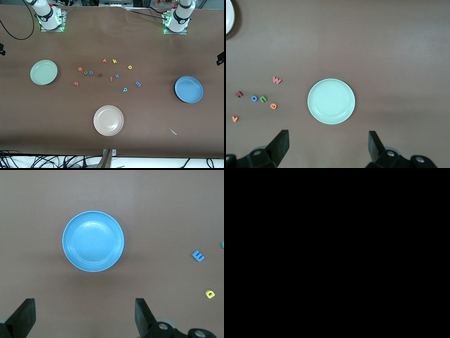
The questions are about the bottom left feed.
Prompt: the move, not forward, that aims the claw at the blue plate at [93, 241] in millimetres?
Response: 0 millimeters right and 16 millimeters up

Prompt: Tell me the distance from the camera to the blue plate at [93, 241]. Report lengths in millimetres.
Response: around 560 millimeters

